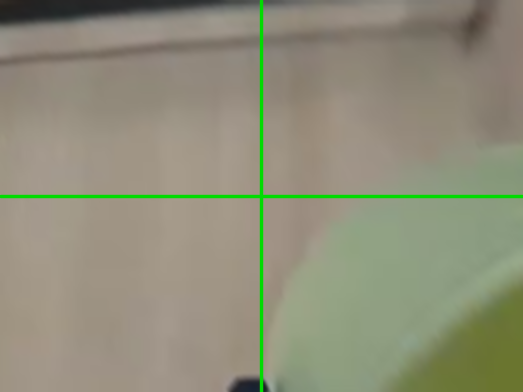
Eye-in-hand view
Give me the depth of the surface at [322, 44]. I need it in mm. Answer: 285 mm
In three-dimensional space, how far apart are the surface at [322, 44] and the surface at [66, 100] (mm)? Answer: 93 mm
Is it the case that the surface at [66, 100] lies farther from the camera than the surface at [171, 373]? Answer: yes
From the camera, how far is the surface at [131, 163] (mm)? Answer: 268 mm
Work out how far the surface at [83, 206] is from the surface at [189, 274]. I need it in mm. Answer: 44 mm
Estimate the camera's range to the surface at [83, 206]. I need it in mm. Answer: 262 mm
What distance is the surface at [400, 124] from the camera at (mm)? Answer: 269 mm
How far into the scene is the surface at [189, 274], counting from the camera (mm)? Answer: 249 mm
